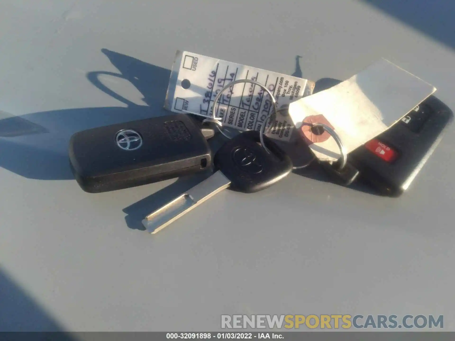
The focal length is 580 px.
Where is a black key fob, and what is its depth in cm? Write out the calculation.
Location: (137, 153)
Edges: (70, 164), (205, 142)
Apparent size = sqrt((205 - 70)^2 + (164 - 142)^2) = 137 px
Real size ≈ 6.2 cm
Depth = focal length * real size / apparent size = 580 * 6.2 / 137 = 26.2 cm
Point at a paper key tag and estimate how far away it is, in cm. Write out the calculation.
Location: (238, 97)
Edges: (170, 79), (309, 94)
Apparent size = sqrt((309 - 170)^2 + (94 - 79)^2) = 140 px
Real size ≈ 7.1 cm
Depth = focal length * real size / apparent size = 580 * 7.1 / 140 = 29.4 cm
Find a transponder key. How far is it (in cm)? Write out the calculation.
Location: (229, 174)
Edges: (143, 224), (279, 148)
Apparent size = sqrt((279 - 143)^2 + (224 - 148)^2) = 156 px
Real size ≈ 7.4 cm
Depth = focal length * real size / apparent size = 580 * 7.4 / 156 = 27.5 cm
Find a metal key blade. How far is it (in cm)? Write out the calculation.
Location: (186, 202)
Edges: (146, 227), (225, 177)
Apparent size = sqrt((225 - 146)^2 + (227 - 177)^2) = 93 px
Real size ≈ 4.3 cm
Depth = focal length * real size / apparent size = 580 * 4.3 / 93 = 26.8 cm
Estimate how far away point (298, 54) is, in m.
0.33
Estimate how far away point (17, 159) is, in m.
0.28
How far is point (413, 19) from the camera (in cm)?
35.4
